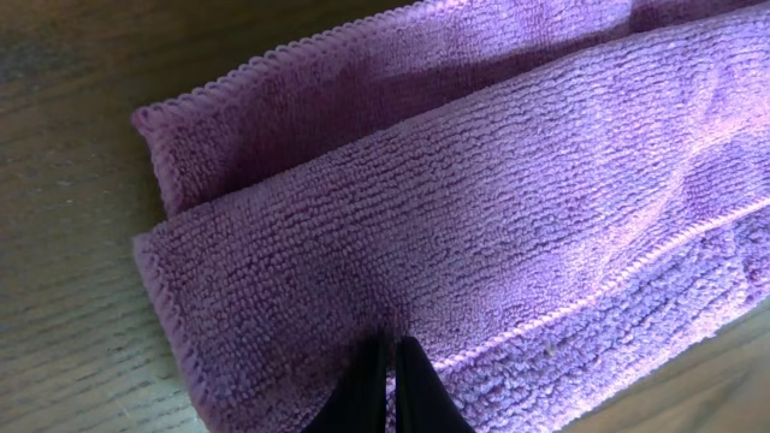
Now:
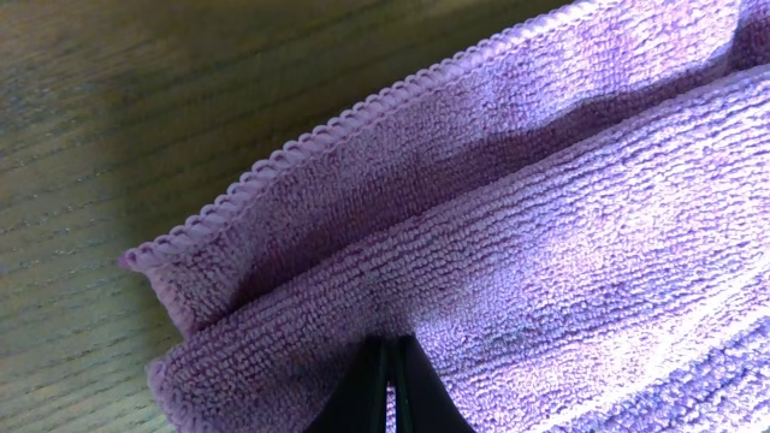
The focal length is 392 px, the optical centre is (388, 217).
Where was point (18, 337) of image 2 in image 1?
[13, 260]
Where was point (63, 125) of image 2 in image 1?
[75, 73]
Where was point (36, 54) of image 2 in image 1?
[58, 13]
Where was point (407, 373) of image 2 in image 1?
on the gripper
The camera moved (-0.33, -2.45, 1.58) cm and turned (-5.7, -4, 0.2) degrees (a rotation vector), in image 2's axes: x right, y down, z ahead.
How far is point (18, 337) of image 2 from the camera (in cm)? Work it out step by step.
In image 1: (13, 260)
Lens distortion: small
Without the rotation = (13, 260) rotated by (5.7, 4, -0.2) degrees = (64, 221)
Disparity in y = 221 − 337 = -116 px
Pixels from centre = 221 − 217 = 4 px
Depth = (focal length × move down − pixels from centre × move ahead) ÷ disparity = (392 × (-2.45) − 4 × 1.58) ÷ (-116) = (-960.4 − 6.32) ÷ (-116) = -966.72 ÷ (-116) = 8.3 cm
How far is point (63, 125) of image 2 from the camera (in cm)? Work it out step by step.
In image 1: (75, 73)
Lens distortion: small
Without the rotation = (75, 73) rotated by (5.7, 4, -0.2) degrees = (105, 37)
Disparity in y = 37 − 125 = -88 px
Pixels from centre = 37 − 217 = -180 px
Depth = (focal length × move down − pixels from centre × move ahead) ÷ disparity = (392 × (-2.45) − (-180) × 1.58) ÷ (-88) = (-960.4 − (-284.4)) ÷ (-88) = -676 ÷ (-88) = 7.7 cm
